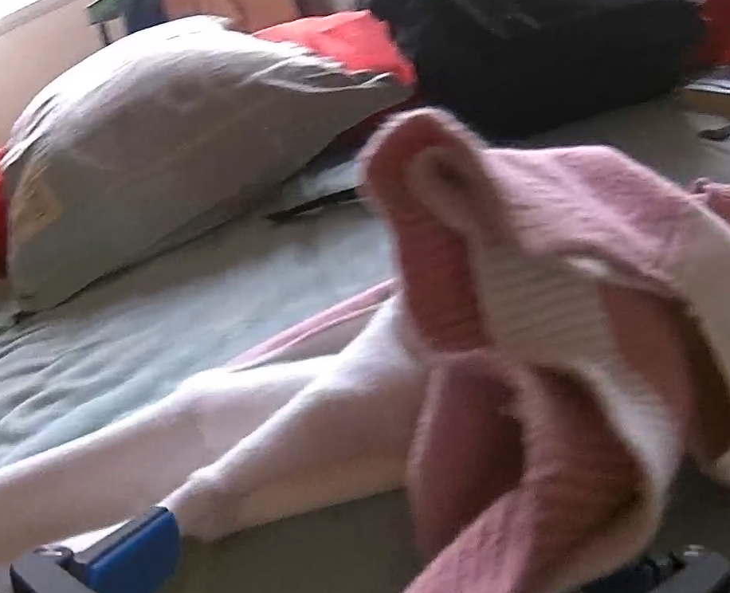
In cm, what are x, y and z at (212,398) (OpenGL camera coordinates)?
(-6.7, -4.4, -25.3)

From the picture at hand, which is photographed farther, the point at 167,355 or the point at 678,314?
the point at 167,355

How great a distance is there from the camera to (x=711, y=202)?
1.058 ft

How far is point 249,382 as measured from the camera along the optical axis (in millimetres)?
259

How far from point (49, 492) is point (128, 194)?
1.206 feet

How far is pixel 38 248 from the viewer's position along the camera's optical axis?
1.729ft

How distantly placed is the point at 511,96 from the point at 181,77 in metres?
0.343

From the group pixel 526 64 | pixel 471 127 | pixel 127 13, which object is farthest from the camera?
pixel 127 13

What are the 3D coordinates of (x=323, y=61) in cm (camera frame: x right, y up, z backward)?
(-4.7, 26.4, -63.1)

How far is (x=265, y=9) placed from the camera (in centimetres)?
158.9

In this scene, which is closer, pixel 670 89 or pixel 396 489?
pixel 396 489

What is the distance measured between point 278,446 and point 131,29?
1801 millimetres

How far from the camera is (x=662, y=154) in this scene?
489 mm

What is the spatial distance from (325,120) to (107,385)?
34.6cm

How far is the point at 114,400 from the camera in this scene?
337 mm

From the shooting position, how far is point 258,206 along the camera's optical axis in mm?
579

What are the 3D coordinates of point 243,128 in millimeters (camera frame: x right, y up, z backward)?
(-118, 167, -562)

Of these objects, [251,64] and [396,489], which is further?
[251,64]

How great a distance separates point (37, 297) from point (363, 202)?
1.065ft

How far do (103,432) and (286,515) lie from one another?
100 mm

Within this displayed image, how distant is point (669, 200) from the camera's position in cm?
16.0

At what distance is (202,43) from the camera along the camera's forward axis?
665 millimetres

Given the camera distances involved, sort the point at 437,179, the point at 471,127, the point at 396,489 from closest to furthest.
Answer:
the point at 437,179
the point at 396,489
the point at 471,127
